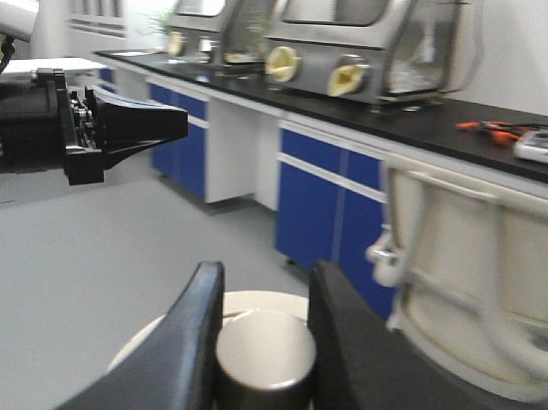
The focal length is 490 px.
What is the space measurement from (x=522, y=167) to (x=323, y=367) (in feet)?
4.194

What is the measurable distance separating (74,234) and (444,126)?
6.102ft

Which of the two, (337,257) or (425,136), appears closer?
(425,136)

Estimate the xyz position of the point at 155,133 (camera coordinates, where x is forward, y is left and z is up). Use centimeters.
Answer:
(35.9, 8.8, 5.3)

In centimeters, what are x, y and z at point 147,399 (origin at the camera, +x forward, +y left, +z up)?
(6.6, 1.7, -2.5)

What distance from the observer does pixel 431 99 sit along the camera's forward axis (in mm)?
2032

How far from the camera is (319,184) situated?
6.304ft

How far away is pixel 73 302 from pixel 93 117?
179.2cm

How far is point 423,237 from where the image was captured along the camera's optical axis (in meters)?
0.997

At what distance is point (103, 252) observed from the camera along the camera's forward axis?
7.673ft

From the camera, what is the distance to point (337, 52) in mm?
1919

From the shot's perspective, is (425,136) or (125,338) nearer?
(425,136)

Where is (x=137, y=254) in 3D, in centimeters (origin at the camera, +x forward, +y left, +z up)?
(233.0, 64.5, -23.5)

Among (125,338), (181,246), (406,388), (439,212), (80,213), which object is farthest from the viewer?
(80,213)

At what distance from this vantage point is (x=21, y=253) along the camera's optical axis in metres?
2.300

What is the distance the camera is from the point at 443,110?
1.938 metres

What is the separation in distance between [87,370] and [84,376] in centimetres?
2.6

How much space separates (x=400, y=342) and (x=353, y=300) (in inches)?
0.59

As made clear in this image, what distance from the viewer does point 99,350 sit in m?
1.692

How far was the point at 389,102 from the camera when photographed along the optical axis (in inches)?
72.26

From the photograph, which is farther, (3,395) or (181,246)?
(181,246)

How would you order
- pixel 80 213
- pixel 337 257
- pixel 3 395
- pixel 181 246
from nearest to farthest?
pixel 3 395 → pixel 337 257 → pixel 181 246 → pixel 80 213

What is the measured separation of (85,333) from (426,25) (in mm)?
1667
